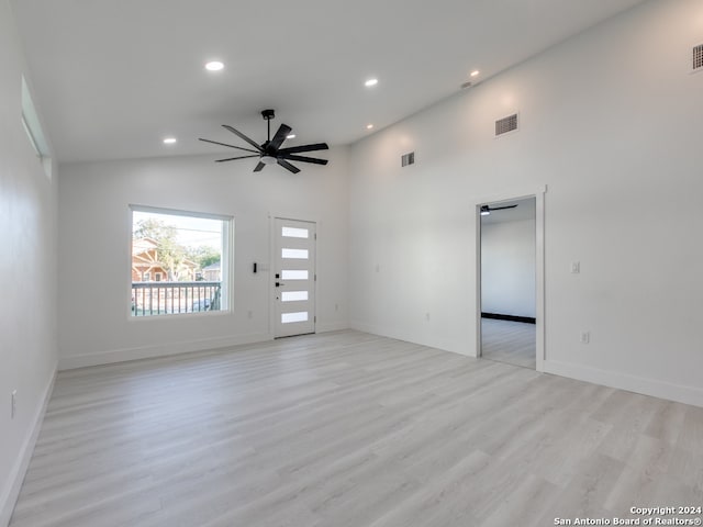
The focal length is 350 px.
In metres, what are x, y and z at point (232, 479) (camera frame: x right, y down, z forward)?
(-0.72, 1.30, 2.09)

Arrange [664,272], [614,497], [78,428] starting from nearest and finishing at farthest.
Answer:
[614,497] → [78,428] → [664,272]

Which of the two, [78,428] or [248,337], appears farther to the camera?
[248,337]

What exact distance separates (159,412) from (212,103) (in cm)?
306

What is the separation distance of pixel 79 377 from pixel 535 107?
649cm

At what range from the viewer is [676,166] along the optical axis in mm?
3338

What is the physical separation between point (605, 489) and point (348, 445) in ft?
5.12

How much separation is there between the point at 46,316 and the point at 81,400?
0.90 metres

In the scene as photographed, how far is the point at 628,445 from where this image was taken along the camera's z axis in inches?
97.2

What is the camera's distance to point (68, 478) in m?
2.10

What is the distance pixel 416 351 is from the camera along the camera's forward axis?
207 inches

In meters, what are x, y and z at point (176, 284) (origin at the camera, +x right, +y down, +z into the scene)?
(-2.74, 0.34, 5.41)

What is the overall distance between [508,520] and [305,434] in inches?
57.7

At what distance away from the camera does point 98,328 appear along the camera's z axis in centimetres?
465

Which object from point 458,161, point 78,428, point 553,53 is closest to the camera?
point 78,428

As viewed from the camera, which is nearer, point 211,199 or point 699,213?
point 699,213

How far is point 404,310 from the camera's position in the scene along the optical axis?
6.10 metres

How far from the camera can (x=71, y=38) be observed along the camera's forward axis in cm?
213

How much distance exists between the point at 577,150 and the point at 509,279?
5.09 m

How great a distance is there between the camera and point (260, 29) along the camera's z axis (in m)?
2.58

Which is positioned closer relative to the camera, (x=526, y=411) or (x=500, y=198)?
(x=526, y=411)

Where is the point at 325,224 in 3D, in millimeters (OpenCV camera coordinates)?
(-527, -796, 7059)

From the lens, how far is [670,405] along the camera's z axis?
10.4ft
